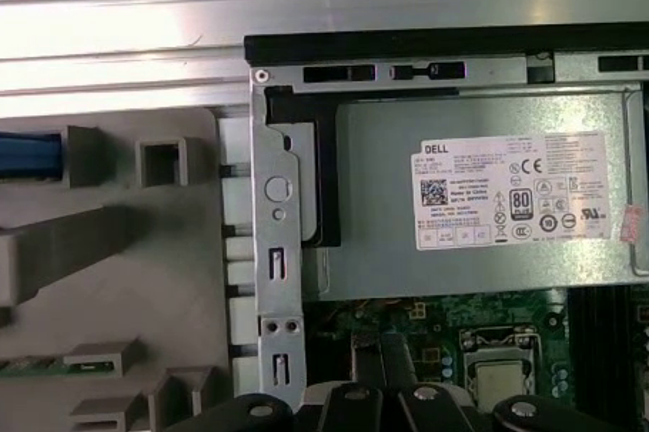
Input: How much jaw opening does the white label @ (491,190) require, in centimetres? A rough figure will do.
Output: About 4 cm.
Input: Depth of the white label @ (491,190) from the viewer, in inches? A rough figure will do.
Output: About 9 in.
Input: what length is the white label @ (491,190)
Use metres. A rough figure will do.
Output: About 0.08 m.
